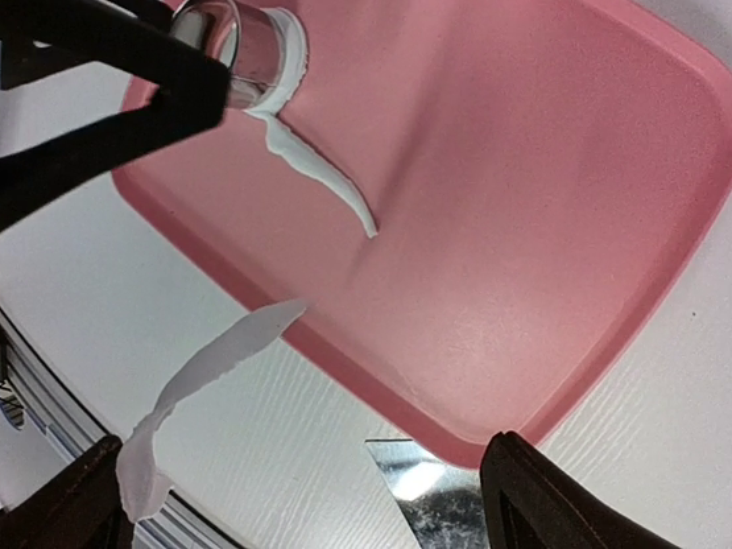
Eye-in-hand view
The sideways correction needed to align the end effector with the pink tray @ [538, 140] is 93 mm to the right.
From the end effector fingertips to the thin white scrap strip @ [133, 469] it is 45 mm.
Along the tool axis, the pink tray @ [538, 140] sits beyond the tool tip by 111 mm.
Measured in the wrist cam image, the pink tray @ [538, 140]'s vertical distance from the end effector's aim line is 45 mm up.
